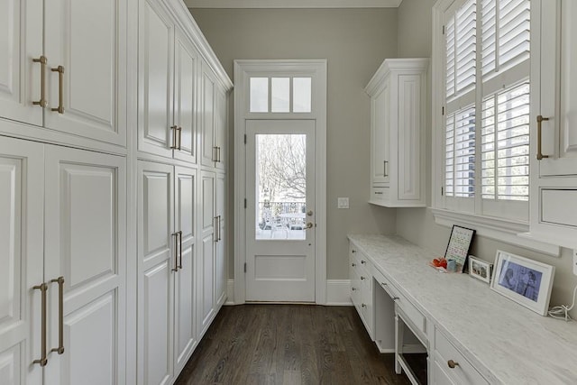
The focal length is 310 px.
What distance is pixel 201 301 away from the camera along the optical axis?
100 inches

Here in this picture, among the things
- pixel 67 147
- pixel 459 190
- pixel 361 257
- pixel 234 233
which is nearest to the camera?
pixel 67 147

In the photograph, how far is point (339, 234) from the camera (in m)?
3.52

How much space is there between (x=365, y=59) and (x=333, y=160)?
1201 mm

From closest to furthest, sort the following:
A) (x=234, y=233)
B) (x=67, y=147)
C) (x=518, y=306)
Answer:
(x=67, y=147)
(x=518, y=306)
(x=234, y=233)

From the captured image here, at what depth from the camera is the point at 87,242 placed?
44.7 inches

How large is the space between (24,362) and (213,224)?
2.07 metres

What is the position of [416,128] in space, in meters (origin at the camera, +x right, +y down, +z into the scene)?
(1.13, -0.57, 2.72)

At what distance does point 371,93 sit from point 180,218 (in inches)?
95.3

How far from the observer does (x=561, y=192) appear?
1.08 meters

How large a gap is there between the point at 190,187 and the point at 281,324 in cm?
165

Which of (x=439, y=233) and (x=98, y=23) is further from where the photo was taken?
(x=439, y=233)

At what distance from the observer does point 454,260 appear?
6.62ft

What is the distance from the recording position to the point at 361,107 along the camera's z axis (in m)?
3.49

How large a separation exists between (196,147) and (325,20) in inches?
88.2

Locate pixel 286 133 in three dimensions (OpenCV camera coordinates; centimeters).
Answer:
(-3, -67, 350)

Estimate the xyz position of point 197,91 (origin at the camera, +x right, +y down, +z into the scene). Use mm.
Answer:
(-715, -797, 2428)

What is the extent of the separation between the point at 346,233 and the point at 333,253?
0.28m

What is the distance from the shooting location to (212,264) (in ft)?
9.50

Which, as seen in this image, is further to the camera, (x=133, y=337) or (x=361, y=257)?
(x=361, y=257)

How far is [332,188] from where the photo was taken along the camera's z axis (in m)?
3.51

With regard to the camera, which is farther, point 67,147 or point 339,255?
point 339,255

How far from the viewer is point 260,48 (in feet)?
11.5
